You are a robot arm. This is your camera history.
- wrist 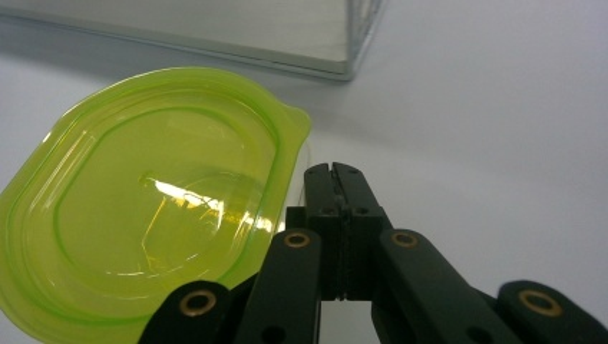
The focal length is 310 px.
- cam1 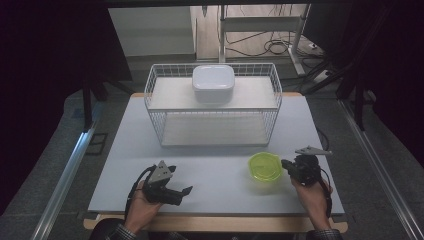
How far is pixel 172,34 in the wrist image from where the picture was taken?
~22.5cm
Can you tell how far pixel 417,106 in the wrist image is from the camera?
~18.3cm
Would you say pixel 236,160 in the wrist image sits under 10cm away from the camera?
no
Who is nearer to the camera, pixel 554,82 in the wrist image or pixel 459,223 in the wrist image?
pixel 459,223 in the wrist image
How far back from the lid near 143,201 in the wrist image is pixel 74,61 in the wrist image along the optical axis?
~8.4cm
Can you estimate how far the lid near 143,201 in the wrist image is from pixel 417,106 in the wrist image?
~16.4cm
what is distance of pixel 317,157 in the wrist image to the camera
~17.6cm
